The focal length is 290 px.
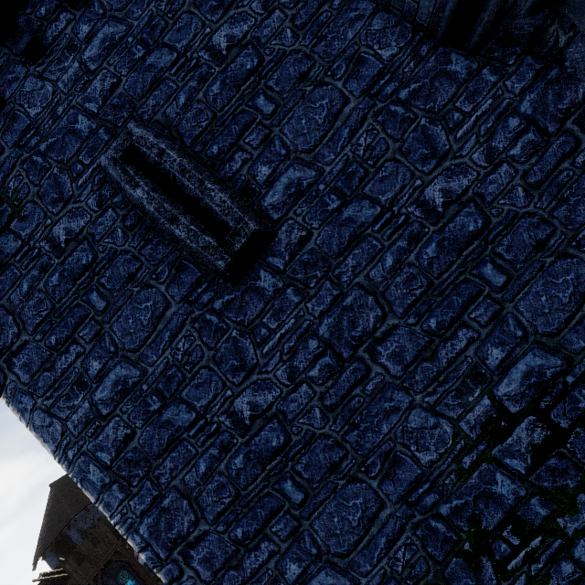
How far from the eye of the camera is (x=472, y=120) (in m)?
3.49

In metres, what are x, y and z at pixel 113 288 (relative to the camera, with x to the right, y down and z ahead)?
(-2.47, -0.06, 4.04)

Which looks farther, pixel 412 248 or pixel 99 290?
pixel 99 290

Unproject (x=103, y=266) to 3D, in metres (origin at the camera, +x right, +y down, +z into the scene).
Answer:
(-2.63, -0.36, 4.08)

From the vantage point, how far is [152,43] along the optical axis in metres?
4.14

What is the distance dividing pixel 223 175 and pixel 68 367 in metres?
3.42

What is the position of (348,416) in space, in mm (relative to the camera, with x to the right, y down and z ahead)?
(678, 1493, 3525)

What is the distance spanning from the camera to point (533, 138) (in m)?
3.39

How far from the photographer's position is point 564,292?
3268 mm

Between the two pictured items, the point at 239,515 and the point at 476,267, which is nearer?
the point at 476,267

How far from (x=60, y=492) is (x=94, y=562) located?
15.9 m

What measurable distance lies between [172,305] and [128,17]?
4.22 metres

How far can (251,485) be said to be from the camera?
3.65 meters

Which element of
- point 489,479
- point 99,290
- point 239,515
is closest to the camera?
point 489,479

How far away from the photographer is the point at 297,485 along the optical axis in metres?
3.57

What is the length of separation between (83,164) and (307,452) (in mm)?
4997

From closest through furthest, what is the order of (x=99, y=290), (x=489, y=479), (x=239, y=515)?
(x=489, y=479) < (x=239, y=515) < (x=99, y=290)

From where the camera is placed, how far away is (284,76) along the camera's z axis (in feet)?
12.6

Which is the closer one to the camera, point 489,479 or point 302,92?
point 489,479

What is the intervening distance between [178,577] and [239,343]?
3.09 metres

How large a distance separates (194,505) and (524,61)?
6.74 metres

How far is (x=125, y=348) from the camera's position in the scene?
13.0 feet

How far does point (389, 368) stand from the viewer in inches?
137
